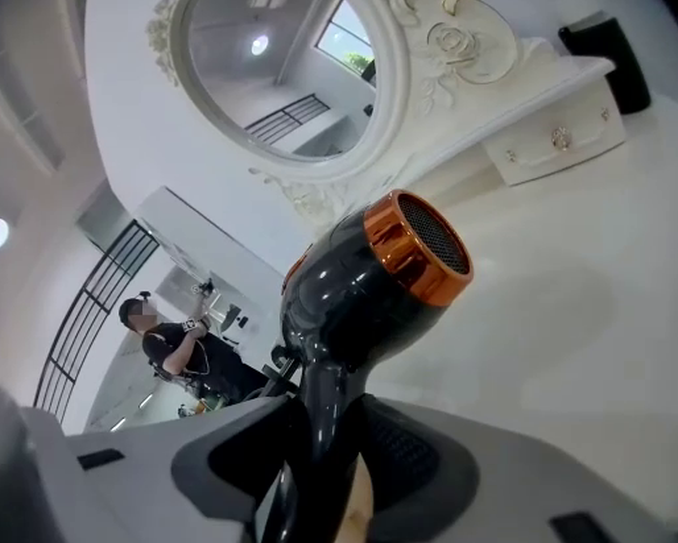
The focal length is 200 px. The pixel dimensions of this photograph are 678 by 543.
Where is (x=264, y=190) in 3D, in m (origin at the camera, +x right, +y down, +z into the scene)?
(-0.264, -0.298, 0.678)

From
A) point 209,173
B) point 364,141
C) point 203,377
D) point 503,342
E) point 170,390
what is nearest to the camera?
point 503,342

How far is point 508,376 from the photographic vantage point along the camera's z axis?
10.1 centimetres

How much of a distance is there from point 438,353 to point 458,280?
0.115 m

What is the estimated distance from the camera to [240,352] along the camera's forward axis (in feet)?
4.096

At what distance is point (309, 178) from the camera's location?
496 millimetres

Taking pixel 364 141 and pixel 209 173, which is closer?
pixel 364 141

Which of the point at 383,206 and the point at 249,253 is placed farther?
the point at 249,253

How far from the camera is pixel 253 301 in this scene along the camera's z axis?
1140mm

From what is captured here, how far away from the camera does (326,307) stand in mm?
91

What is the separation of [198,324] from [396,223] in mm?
1436

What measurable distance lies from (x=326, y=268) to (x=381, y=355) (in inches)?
2.02

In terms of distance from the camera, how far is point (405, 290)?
3.15 inches

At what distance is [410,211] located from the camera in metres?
0.096

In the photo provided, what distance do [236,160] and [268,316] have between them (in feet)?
2.865

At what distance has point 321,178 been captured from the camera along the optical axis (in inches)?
18.99

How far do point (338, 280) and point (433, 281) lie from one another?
40 mm

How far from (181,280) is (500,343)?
13.002 feet

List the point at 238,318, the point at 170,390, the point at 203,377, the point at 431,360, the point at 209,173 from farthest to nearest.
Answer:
1. the point at 170,390
2. the point at 238,318
3. the point at 203,377
4. the point at 209,173
5. the point at 431,360

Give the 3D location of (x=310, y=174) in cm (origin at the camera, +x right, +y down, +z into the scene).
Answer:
(-6.9, -24.7, 48.5)

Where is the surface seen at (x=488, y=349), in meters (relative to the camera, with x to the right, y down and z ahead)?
(0.116, 0.056, 0.126)

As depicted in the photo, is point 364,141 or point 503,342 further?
point 364,141

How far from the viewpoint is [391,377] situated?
18.4 centimetres
